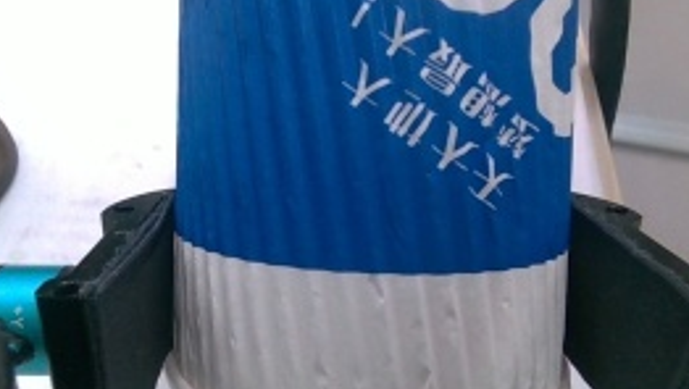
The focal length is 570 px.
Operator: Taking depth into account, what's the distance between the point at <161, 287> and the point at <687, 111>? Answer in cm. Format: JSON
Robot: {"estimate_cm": 154.4}
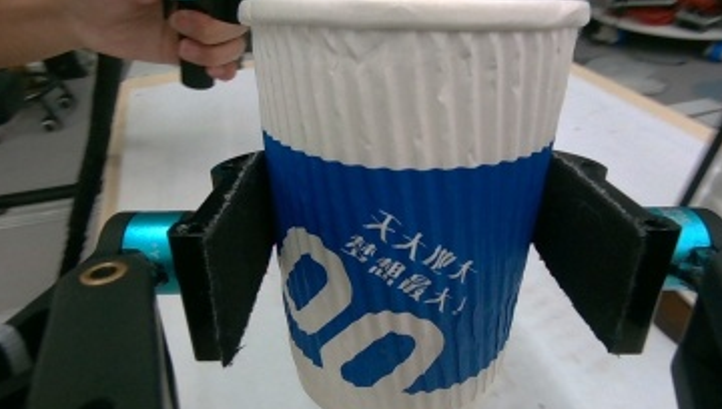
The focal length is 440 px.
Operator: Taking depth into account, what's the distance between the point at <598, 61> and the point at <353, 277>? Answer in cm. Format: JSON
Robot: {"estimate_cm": 266.9}
